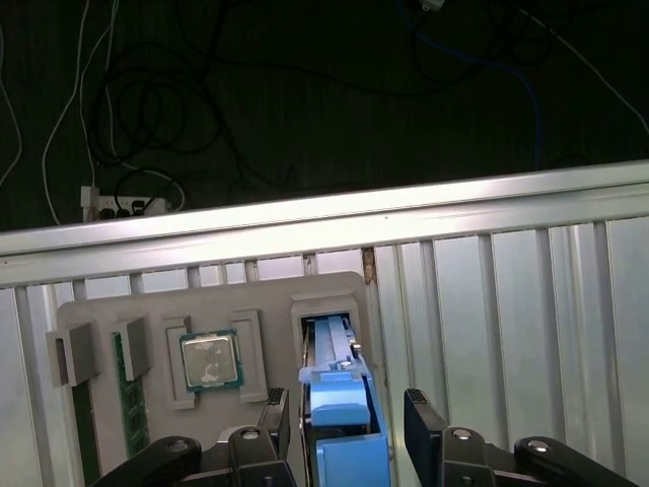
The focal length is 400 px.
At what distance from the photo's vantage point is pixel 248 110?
1.09 meters

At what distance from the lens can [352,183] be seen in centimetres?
109.7

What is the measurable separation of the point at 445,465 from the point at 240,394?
191mm

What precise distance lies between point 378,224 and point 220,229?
4.22 inches

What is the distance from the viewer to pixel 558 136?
3.597 feet

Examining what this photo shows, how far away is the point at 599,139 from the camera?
1.10 m

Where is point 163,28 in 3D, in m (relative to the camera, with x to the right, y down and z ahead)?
(-0.440, -0.601, 1.085)

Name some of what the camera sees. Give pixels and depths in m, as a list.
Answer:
- disk (344, 431): 0.120 m

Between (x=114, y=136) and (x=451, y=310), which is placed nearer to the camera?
(x=451, y=310)

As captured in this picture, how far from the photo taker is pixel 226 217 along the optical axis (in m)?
0.27

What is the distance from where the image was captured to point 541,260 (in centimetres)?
27.3

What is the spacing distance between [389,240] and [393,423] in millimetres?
126

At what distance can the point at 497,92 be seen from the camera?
1.09 m

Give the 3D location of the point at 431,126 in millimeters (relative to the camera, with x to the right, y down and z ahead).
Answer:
(292, -335, 1093)

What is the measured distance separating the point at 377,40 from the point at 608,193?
96.9 cm

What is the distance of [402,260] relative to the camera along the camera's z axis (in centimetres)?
27.4

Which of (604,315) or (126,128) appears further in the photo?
(126,128)
